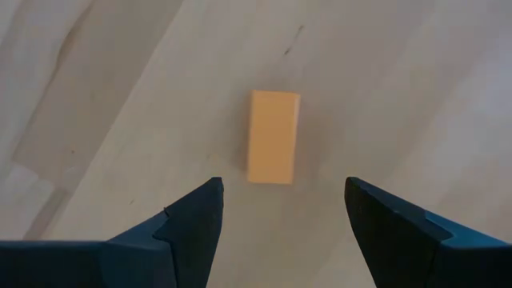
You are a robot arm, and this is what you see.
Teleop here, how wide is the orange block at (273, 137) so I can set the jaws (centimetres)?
3.2 cm.
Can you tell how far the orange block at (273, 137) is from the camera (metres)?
0.175 m.
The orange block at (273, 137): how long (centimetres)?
6.2 cm.
